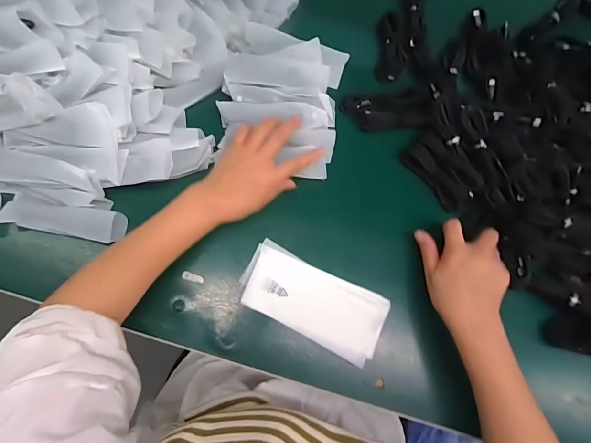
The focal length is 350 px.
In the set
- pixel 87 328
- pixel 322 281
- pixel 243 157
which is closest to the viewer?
pixel 87 328

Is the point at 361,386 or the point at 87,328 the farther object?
the point at 361,386

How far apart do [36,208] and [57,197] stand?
0.028m

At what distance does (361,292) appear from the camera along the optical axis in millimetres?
463

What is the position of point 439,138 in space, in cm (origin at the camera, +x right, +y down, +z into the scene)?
(19.6, -11.4, 50.1)

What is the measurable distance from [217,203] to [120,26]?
0.262m

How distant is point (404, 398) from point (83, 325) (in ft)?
1.270

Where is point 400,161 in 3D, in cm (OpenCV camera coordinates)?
(15.0, -8.7, 52.0)

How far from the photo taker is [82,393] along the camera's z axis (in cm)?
25.3

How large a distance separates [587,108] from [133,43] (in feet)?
1.992

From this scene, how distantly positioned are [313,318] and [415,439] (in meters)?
0.716

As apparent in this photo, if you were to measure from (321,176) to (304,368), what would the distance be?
9.88 inches

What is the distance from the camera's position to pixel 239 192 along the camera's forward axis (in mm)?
410

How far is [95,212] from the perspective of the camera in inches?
16.18

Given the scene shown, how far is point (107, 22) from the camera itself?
1.363 feet

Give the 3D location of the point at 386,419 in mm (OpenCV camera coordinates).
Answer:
(130, 289, 522)

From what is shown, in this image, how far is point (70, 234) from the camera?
1.351ft

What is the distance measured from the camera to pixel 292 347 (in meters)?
0.437

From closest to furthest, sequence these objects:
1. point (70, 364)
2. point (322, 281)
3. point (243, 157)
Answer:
point (70, 364) < point (243, 157) < point (322, 281)

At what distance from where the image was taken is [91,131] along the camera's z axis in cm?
40.3

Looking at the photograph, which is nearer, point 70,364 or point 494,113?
point 70,364

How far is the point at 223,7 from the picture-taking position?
0.472 meters

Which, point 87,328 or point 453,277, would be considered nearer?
point 87,328
